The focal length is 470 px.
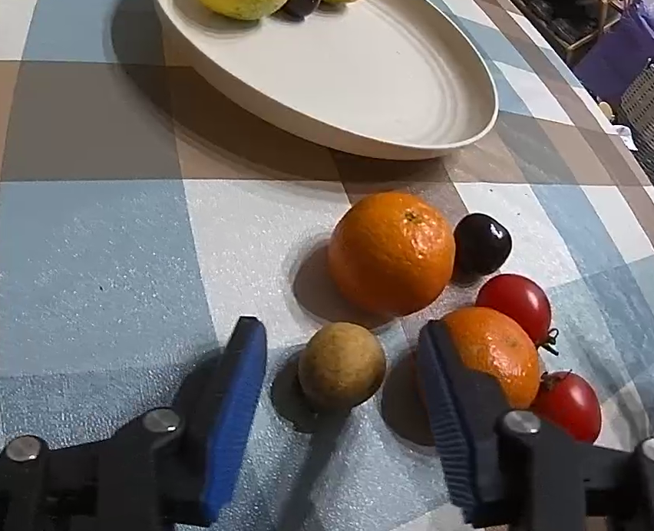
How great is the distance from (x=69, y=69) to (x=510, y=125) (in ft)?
0.874

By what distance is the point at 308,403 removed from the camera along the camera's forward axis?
5.43 inches

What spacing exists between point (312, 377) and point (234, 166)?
0.089 m

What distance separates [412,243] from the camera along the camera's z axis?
14.2cm

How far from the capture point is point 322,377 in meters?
0.126

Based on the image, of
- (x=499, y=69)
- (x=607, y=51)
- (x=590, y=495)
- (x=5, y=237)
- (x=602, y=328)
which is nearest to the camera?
(x=590, y=495)

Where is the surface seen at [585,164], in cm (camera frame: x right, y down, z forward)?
(19.9, -7.3, 31.9)

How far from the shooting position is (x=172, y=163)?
0.534 feet

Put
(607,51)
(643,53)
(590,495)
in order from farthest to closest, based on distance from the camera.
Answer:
(607,51) → (643,53) → (590,495)

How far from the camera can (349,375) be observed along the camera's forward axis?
0.126 m

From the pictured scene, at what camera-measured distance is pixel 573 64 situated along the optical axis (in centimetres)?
137.0

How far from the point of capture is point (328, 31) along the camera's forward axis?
24.8 centimetres

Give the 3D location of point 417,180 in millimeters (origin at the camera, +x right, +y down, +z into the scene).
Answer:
(42, -39, 215)

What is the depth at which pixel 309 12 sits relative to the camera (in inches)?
9.24

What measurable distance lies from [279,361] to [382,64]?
0.189m

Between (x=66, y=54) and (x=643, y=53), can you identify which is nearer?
(x=66, y=54)

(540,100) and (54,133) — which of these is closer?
(54,133)

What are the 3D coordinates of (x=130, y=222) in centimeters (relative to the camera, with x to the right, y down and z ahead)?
(-6.4, -1.3, 14.4)

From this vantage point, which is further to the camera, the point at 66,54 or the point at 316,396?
the point at 66,54

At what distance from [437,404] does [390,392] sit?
0.052 m

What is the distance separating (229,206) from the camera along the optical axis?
0.164m

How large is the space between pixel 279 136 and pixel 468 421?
0.145 metres

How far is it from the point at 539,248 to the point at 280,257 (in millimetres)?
144
